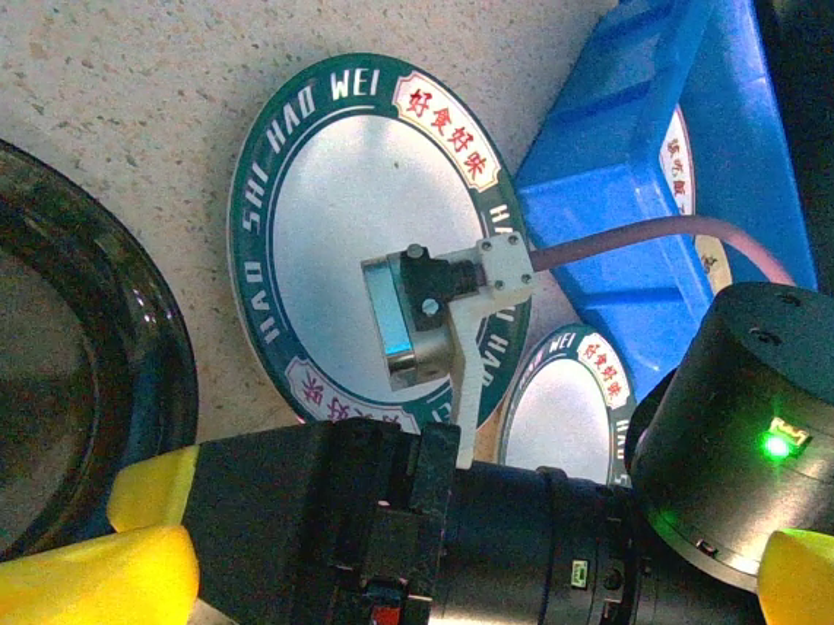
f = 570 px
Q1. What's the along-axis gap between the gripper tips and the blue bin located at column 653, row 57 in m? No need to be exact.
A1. 0.29 meters

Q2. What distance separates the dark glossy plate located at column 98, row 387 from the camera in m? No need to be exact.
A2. 0.18 meters

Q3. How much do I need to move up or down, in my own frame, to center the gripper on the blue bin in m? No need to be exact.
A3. 0.08 meters up

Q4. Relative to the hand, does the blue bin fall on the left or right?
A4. right

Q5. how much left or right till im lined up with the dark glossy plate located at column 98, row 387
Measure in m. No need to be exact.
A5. 0.12 meters left

